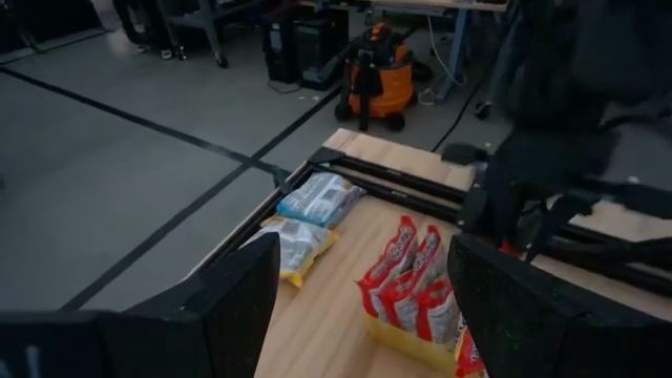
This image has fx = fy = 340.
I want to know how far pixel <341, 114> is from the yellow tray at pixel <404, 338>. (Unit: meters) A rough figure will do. about 2.1 metres
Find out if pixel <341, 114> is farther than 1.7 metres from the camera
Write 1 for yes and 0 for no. 1
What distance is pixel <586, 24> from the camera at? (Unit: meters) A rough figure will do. about 0.2 metres
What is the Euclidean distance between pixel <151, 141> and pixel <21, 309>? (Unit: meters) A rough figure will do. about 1.2 metres
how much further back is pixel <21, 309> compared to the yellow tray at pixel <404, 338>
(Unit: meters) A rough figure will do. about 1.0 metres
